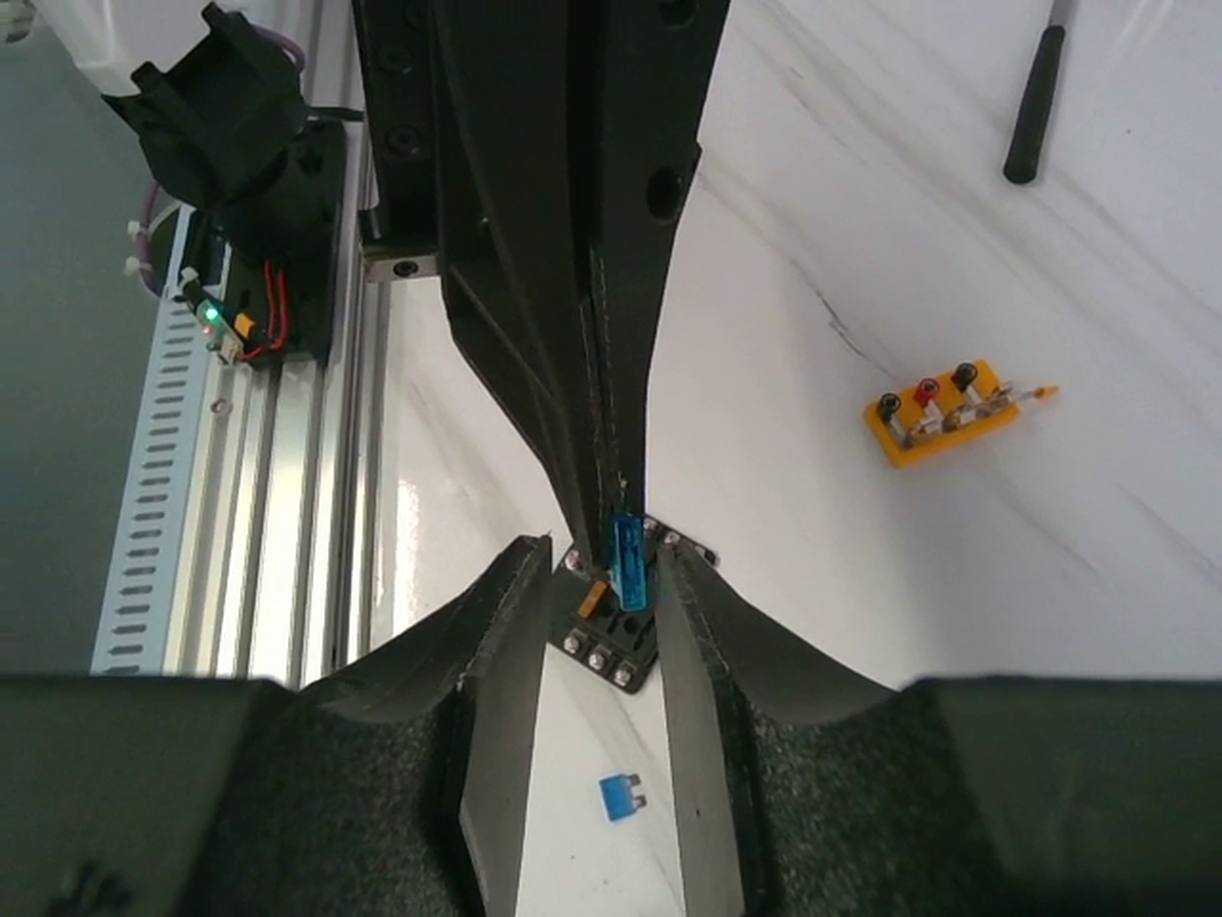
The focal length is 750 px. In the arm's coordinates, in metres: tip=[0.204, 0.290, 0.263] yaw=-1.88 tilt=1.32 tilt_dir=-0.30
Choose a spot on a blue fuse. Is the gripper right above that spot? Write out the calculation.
Blue fuse: pixel (625, 526)
Spot straight below the gripper: (595, 580)
Offset right in the image ~ 0.007 m
Offset up in the image ~ 0.010 m
Image right, in the arm's axes = (cos(yaw), sin(yaw)) = (cos(-1.88), sin(-1.88)) = (-0.304, -0.953)
Image up, in the arm's axes = (-sin(yaw), cos(yaw)) = (0.953, -0.304)
Move = offset right * image right + offset up * image up = 0.007 * (-0.304, -0.953) + 0.010 * (0.953, -0.304) = (0.007, -0.010) m
Goal = tip + move = (0.204, 0.290) + (0.007, -0.010) = (0.211, 0.280) m
Length of the move = sqrt(0.007**2 + (-0.010)**2) = 0.012 m
Lined up (within 0.02 m)? 0.012 < 0.02, so yes
